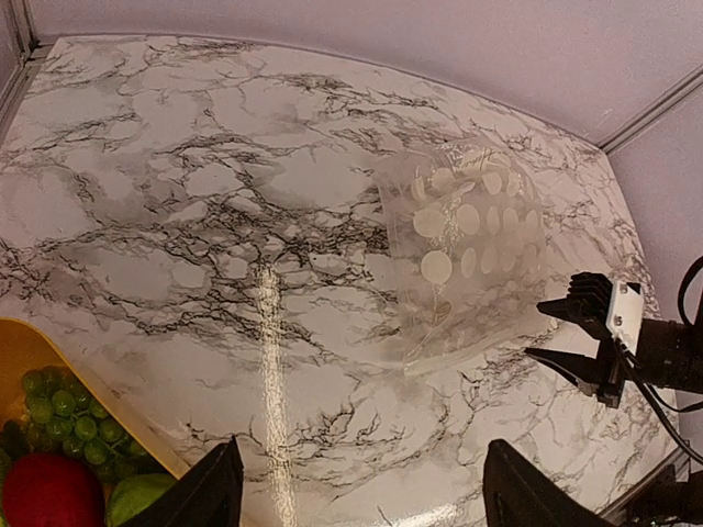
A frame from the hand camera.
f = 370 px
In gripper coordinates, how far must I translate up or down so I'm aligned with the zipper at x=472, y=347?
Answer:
Down 6.1 inches.
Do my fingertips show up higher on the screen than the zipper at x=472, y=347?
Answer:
No.
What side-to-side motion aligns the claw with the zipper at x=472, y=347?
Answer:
Right 4.9 inches.
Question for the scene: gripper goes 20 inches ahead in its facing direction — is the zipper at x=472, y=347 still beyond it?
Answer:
No.
